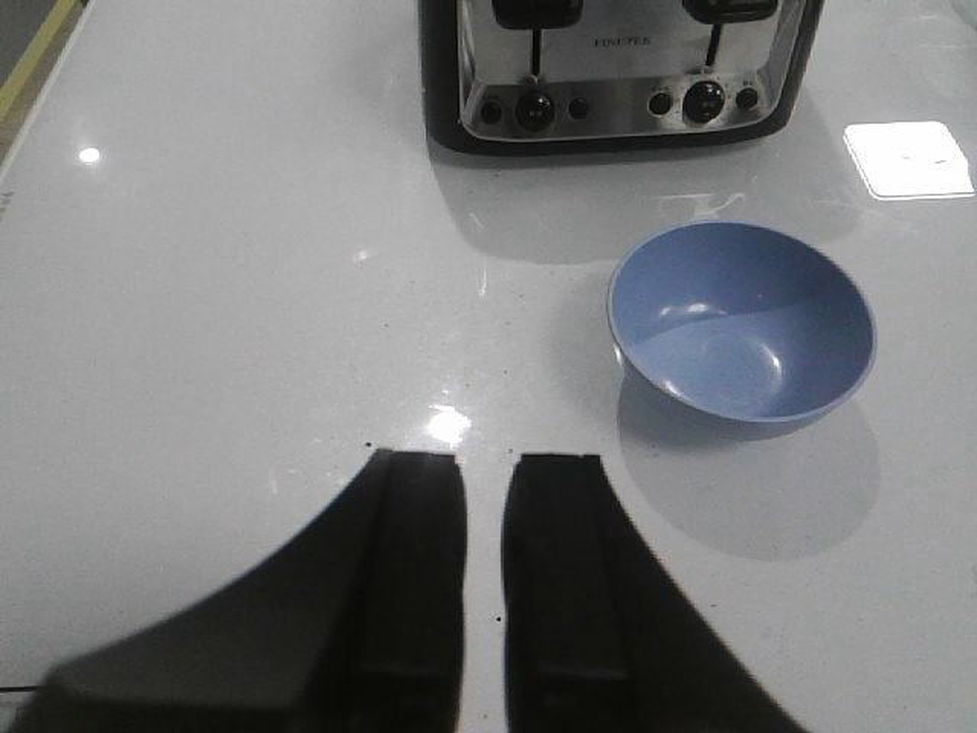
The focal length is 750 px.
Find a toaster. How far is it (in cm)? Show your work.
Location: (527, 77)
Opposite edges: (423, 77), (800, 77)
Size in pixels = 800 - 423 = 377 px
True size ≈ 25.3 cm
Depth = focal length · true size / size in pixels = 750 · 25.3 / 377 = 50.3 cm
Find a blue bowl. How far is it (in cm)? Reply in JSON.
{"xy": [748, 329], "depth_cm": 44.3}
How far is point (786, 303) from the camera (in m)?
0.435
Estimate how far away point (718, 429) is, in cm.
36.9
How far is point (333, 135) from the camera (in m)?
0.576
